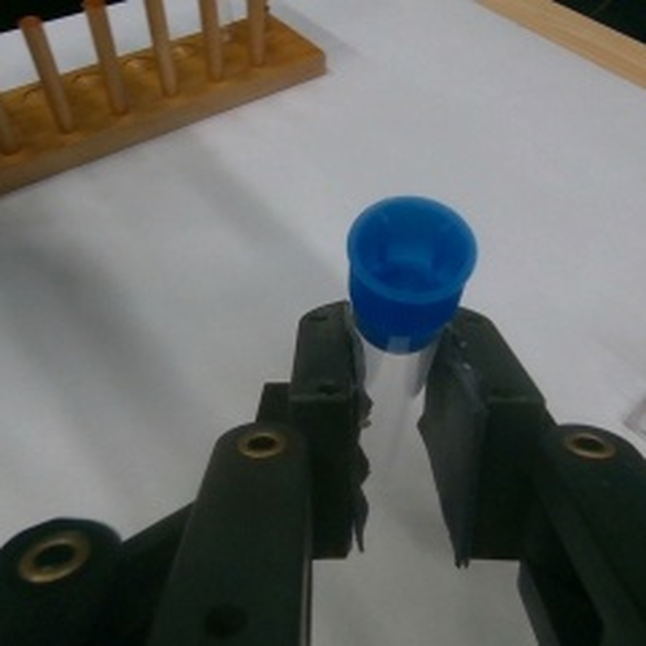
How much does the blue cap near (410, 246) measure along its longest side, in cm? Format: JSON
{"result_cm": 2.0}

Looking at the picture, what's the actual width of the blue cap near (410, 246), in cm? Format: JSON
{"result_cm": 1.3}

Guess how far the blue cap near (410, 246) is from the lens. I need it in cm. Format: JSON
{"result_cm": 7.0}

